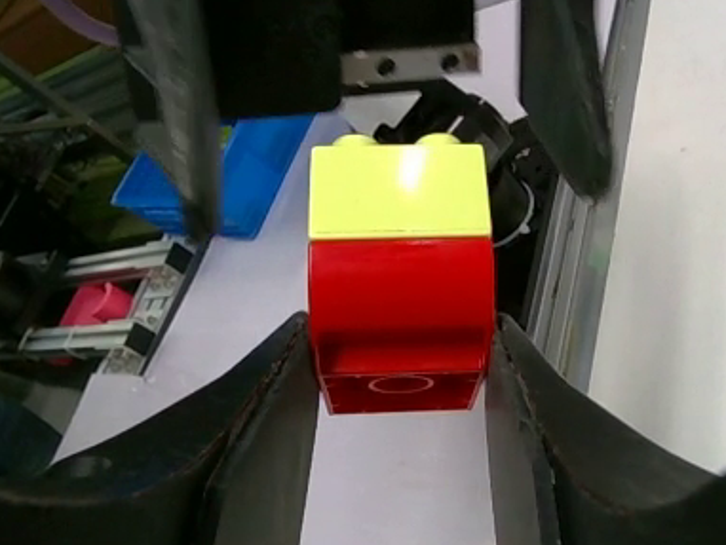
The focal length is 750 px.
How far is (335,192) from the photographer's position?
5.20 inches

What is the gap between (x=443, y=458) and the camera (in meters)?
0.54

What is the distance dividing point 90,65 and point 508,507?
454.2 centimetres

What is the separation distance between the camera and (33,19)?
4.11 m

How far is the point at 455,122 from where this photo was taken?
0.50 metres

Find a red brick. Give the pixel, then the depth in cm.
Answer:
(400, 329), 12.8 cm

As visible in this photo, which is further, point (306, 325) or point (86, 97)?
point (86, 97)

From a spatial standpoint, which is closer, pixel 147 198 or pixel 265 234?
pixel 265 234

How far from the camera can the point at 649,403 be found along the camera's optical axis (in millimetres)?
457

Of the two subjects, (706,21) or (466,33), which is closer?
(466,33)

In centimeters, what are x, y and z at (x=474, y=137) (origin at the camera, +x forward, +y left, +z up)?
(49.9, -7.6, 9.2)

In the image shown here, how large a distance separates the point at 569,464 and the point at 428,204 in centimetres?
6.5

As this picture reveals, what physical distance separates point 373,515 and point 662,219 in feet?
0.99

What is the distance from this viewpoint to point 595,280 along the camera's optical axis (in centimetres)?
53.3

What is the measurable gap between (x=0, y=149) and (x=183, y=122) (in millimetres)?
3409

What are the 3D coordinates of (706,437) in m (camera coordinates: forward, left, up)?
(0.423, -0.202, -0.098)

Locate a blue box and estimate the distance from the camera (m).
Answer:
[238,168], 0.842 m

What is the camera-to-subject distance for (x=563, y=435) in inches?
3.34

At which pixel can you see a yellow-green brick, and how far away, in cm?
[400, 192], 13.1 cm

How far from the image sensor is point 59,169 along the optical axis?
3.48 meters
